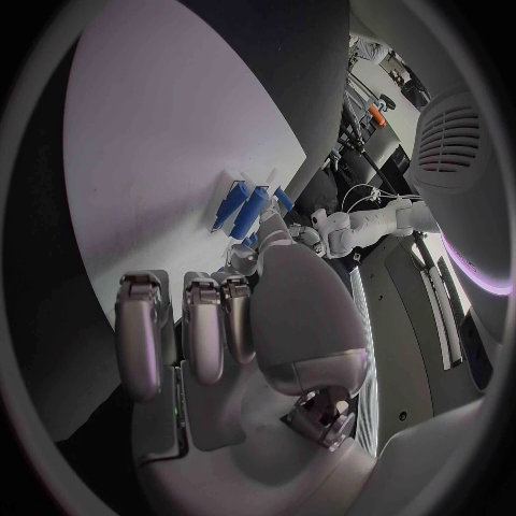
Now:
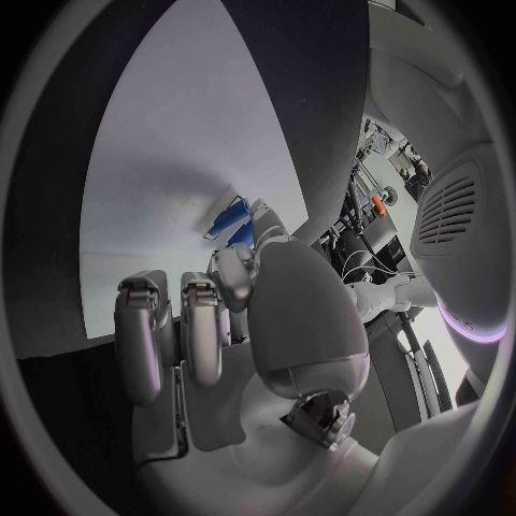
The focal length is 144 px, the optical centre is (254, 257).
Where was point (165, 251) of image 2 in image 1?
[178, 259]
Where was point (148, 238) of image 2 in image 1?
[161, 260]
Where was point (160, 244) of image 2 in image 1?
[173, 257]
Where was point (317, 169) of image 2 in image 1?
[308, 108]
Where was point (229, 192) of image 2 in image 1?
[224, 180]
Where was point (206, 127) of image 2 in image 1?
[180, 136]
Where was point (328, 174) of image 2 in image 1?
[320, 108]
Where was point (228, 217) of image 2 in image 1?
[228, 206]
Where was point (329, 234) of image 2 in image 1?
[330, 157]
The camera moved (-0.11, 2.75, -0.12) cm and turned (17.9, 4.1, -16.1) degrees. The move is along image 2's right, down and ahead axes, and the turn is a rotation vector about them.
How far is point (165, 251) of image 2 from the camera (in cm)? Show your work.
Same point in image 1: (178, 259)
Lens distortion: too large to triangulate
Estimated depth: about 14.4 cm
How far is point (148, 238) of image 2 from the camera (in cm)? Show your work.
Same point in image 1: (161, 260)
Lens distortion: too large to triangulate
Estimated depth: about 11.6 cm
